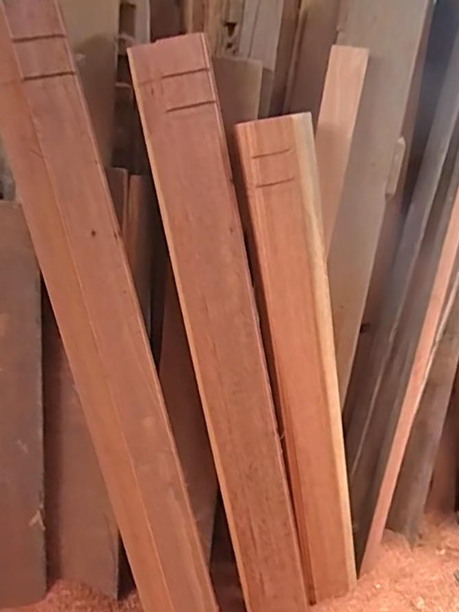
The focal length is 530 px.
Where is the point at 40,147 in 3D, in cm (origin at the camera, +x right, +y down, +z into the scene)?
(-22.0, -18.4, 63.1)

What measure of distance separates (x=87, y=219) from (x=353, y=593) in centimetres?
81.9

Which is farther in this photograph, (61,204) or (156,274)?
(156,274)

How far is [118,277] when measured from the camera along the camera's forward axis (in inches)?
26.86

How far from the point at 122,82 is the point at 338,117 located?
315mm

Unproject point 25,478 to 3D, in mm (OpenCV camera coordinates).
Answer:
(-298, 252, 764)

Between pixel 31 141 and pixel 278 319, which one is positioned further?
pixel 278 319

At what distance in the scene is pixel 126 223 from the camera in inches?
28.95

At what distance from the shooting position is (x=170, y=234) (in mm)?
730

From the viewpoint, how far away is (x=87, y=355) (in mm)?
694

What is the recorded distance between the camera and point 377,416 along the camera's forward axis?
99.9 cm

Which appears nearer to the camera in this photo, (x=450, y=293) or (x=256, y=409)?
(x=256, y=409)

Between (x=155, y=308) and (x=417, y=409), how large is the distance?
570 mm

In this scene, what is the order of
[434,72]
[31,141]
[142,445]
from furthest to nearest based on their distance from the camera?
1. [434,72]
2. [142,445]
3. [31,141]

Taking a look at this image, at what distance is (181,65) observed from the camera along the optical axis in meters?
0.688

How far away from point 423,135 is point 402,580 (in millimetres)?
830

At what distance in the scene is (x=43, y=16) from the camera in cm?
59.7

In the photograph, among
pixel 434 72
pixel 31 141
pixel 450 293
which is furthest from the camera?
pixel 450 293

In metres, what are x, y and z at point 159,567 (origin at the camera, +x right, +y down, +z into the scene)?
(-0.101, 0.376, 0.746)

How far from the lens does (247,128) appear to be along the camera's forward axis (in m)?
0.721

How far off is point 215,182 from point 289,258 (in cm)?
15.0

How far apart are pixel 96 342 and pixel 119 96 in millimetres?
338

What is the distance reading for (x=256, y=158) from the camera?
72.1cm
